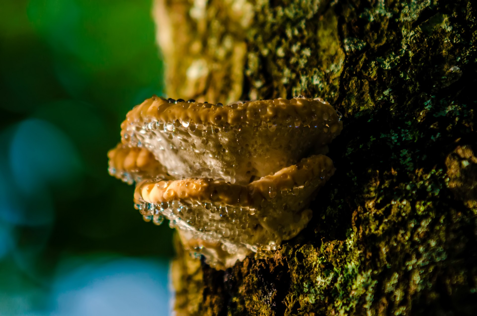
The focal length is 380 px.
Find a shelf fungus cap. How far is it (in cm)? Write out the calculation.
Position in the image: (226, 170)
Edge pixels: (110, 170), (333, 170)
Size in the image = 333 − 110 = 223 px
Physical size ≈ 7.0 cm
Distance = focal length × physical size / size in the image = 380 × 7.0 / 223 = 11.9 cm
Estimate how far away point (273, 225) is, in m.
0.124
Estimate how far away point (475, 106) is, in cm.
11.4
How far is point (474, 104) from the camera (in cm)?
11.5
